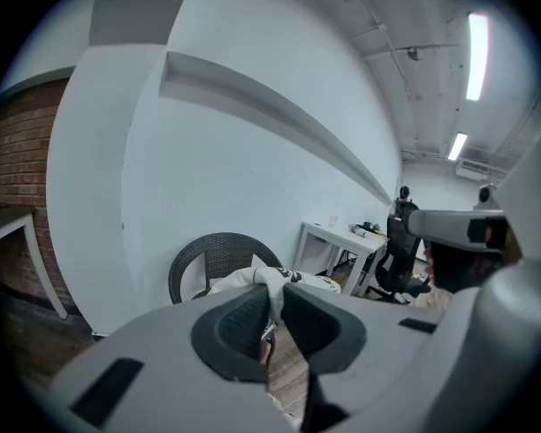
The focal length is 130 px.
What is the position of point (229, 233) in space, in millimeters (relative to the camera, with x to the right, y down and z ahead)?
(-239, 101, 755)

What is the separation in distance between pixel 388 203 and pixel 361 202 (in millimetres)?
2294

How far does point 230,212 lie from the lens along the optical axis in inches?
29.86

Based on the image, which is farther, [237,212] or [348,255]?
[348,255]

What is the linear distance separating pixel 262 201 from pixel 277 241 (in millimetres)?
345

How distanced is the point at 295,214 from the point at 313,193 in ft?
0.831

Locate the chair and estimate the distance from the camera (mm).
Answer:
(209, 254), 684 mm

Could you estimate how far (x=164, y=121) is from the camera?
17.69 inches

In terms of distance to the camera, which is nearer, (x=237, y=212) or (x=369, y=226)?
(x=237, y=212)

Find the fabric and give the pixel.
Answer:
(285, 278)

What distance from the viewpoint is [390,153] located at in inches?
74.56

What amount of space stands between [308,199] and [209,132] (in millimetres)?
857

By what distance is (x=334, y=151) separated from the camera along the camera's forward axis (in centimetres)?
113.4

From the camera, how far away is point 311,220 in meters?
1.187

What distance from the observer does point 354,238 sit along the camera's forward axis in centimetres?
88.8

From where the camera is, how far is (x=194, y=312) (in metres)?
0.059

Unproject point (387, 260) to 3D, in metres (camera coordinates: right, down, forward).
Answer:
(1.164, 0.440, 1.036)

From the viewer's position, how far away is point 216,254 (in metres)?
0.703

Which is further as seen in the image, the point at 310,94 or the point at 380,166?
the point at 380,166
